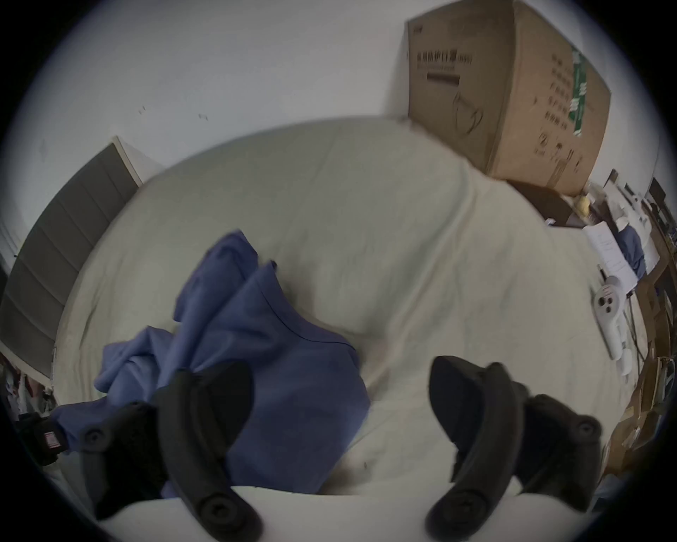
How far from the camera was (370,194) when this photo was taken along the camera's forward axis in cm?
30.3

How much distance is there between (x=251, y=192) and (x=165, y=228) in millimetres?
223

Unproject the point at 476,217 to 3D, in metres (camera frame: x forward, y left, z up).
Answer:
(0.259, -0.216, 0.085)

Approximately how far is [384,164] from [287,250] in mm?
279

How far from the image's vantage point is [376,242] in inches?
9.51

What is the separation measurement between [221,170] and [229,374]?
584 mm

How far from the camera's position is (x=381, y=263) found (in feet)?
0.730

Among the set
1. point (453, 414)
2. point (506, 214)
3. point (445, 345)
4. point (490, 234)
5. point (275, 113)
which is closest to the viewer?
point (453, 414)

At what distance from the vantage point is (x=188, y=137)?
651 millimetres

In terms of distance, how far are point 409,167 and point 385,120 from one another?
449mm

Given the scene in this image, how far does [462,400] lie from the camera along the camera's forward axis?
61mm

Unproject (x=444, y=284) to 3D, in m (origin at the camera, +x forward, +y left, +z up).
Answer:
(0.199, -0.116, -0.014)

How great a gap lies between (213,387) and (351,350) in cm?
12.2

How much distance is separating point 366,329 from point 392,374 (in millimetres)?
48

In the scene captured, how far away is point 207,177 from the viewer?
1.491 ft

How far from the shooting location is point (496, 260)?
0.687 ft

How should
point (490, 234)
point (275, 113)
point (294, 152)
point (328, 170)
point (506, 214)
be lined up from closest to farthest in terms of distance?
point (490, 234), point (506, 214), point (328, 170), point (294, 152), point (275, 113)

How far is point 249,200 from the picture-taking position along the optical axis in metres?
0.331

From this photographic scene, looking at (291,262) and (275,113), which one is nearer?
(291,262)

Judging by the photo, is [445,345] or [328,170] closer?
[445,345]

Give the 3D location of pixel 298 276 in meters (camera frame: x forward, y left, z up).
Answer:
(0.223, 0.044, -0.006)

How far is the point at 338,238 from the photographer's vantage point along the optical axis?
0.826 feet

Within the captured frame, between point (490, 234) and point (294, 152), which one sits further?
point (294, 152)
